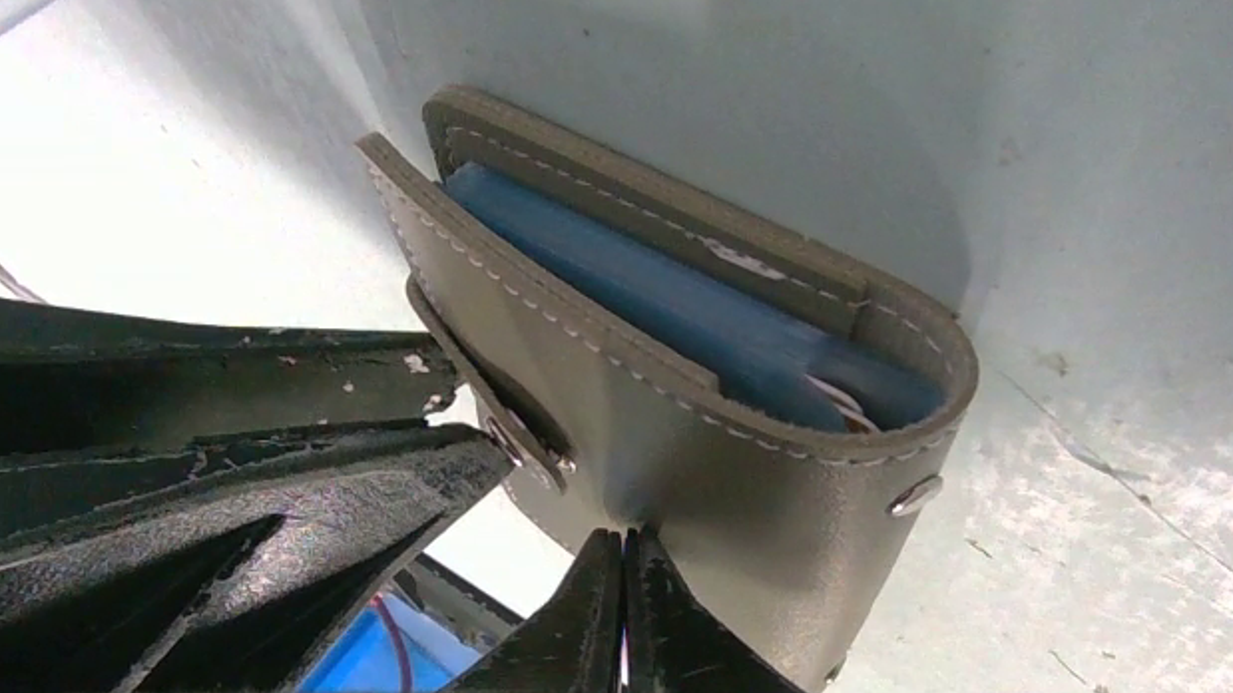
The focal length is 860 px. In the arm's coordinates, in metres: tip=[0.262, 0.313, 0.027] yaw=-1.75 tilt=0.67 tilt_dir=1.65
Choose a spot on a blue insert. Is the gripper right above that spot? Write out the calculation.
Blue insert: at (674, 301)
Where the gripper would land: (673, 483)
Gap right in the image: about 0.006 m
Gap up in the image: about 0.067 m
Image right, in the arm's axes = (cos(yaw), sin(yaw)) = (cos(-1.75), sin(-1.75)) = (-0.178, -0.984)
Image up, in the arm's axes = (-sin(yaw), cos(yaw)) = (0.984, -0.178)
Move = gap right * image right + gap up * image up = 0.006 * (-0.178, -0.984) + 0.067 * (0.984, -0.178) = (0.065, -0.018) m
Goal = tip + move = (0.262, 0.313) + (0.065, -0.018) = (0.327, 0.295) m
Length of the move = sqrt(0.065^2 + (-0.018)^2) = 0.067 m
Lined up (within 0.02 m)? 0.067 >= 0.02, so no
